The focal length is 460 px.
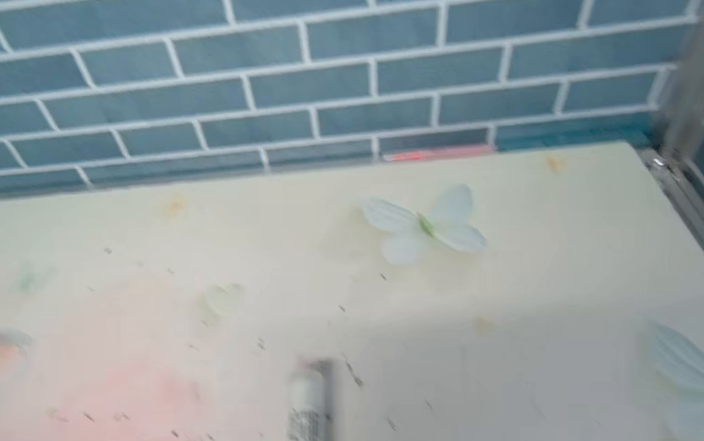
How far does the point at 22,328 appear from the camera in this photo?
0.374 metres

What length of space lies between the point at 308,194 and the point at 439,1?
197mm

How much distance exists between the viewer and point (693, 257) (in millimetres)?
384

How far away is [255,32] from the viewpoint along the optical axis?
43.4 centimetres

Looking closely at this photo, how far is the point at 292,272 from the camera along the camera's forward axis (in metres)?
0.399

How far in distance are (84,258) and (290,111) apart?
0.808 ft

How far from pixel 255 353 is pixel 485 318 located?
178 mm

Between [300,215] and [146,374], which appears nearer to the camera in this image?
[146,374]

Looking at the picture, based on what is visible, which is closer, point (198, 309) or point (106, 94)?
point (198, 309)

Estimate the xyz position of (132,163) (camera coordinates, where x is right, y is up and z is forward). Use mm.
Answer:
(-255, 60, 525)

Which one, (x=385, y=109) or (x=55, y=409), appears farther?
(x=385, y=109)

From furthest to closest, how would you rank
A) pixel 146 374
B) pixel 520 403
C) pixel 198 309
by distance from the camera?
pixel 198 309
pixel 146 374
pixel 520 403

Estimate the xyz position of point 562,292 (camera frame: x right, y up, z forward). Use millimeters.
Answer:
(161, -54, 369)

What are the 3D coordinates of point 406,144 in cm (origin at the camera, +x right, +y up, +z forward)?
(5.8, 7.5, 52.2)

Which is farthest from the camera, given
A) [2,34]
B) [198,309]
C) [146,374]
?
[2,34]

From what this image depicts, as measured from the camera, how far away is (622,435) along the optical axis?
11.55 inches

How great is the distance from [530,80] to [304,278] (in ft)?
0.935

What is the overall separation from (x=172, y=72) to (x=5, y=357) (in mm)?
283

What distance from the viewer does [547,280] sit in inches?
14.89

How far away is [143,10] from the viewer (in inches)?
16.43

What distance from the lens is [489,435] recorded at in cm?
29.7

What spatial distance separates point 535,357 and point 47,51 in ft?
1.626

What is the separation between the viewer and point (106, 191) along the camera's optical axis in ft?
1.624
